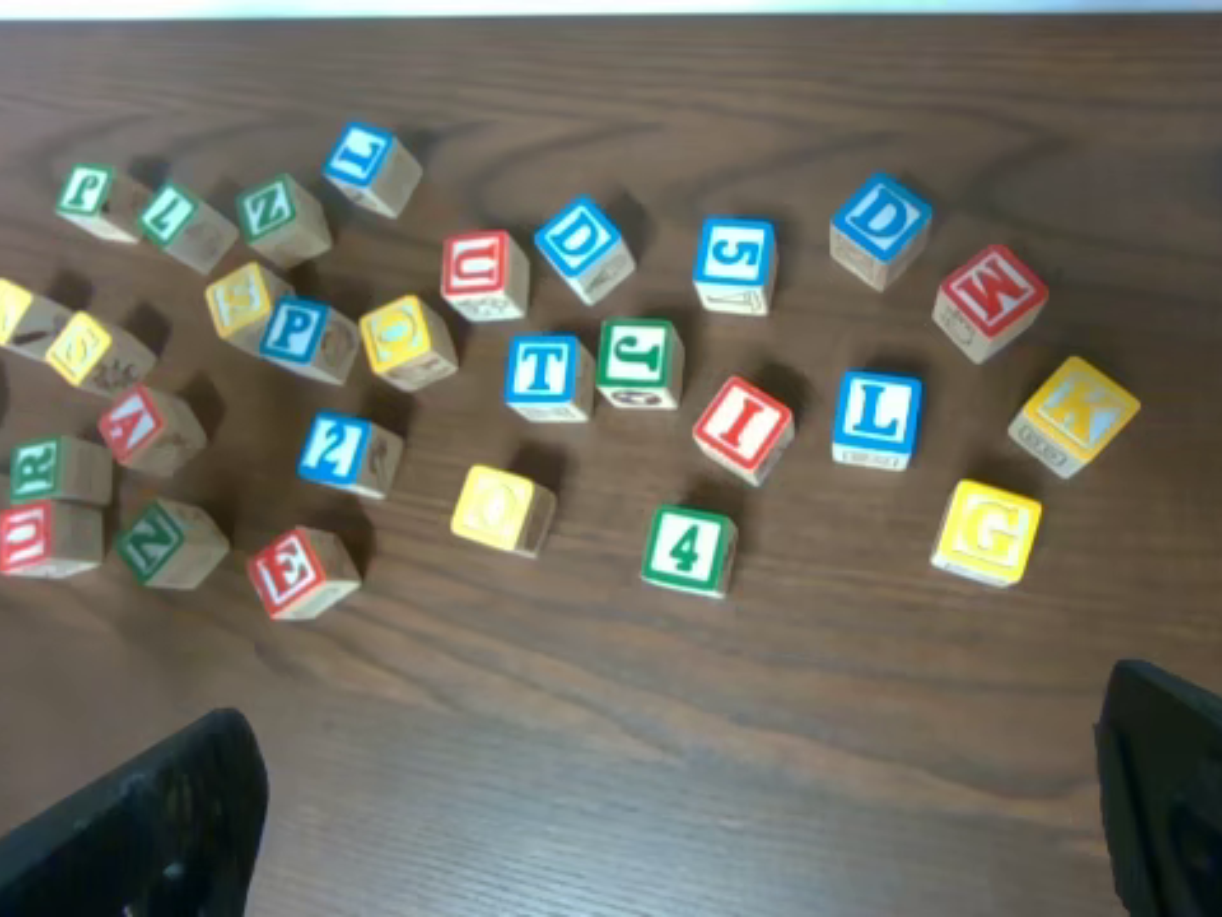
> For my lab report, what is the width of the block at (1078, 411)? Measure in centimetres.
About 3.8 cm.
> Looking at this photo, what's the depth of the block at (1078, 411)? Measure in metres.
Roughly 0.301 m from the viewpoint.
